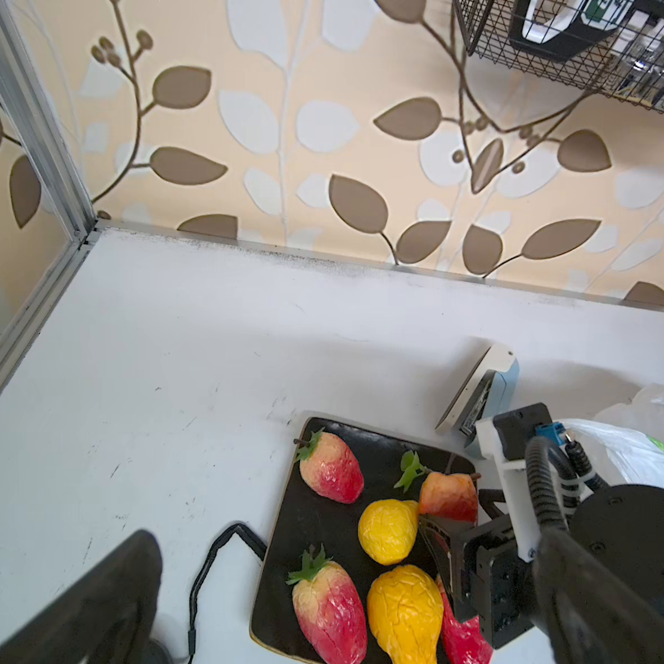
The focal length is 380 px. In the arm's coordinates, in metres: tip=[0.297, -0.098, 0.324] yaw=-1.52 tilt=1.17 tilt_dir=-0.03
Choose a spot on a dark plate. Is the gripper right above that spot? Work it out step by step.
Dark plate: at (315, 521)
Going straight down, the gripper lands at: (280, 637)
Error right in the picture ≈ 0.025 m
Error up in the picture ≈ 0.088 m
Picture right, in the arm's axes = (cos(yaw), sin(yaw)) = (cos(-1.52), sin(-1.52)) = (0.051, -0.999)
Picture up, in the arm's axes = (-sin(yaw), cos(yaw)) = (0.999, 0.051)
Move = error right · picture right + error up · picture up = 0.025 · (0.051, -0.999) + 0.088 · (0.999, 0.051) = (0.089, -0.020) m
New position = tip + move = (0.297, -0.098) + (0.089, -0.020) = (0.386, -0.118) m
Distance to move = √(0.089² + (-0.020)²) = 0.091 m
Lined up (within 0.02 m)? 0.091 ≥ 0.02, so no
